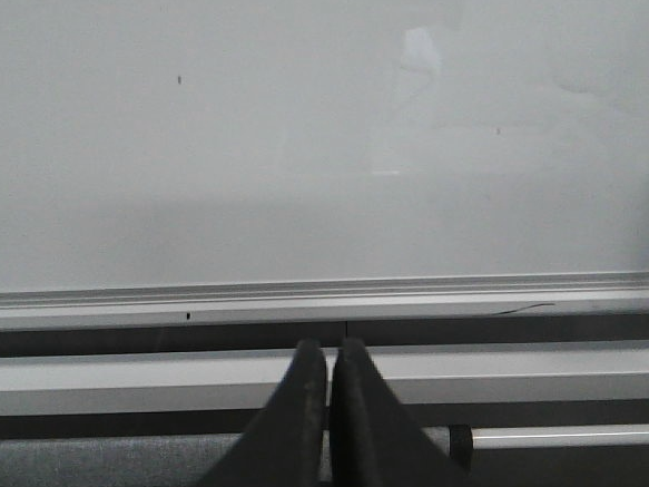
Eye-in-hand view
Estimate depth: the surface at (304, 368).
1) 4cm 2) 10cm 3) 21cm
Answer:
2)
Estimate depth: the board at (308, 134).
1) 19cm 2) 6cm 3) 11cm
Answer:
1)
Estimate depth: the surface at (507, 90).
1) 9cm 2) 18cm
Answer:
2)
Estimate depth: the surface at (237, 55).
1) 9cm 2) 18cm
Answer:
2)
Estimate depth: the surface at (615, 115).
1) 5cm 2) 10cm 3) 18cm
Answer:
3)
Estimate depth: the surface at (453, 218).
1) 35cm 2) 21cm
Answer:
2)
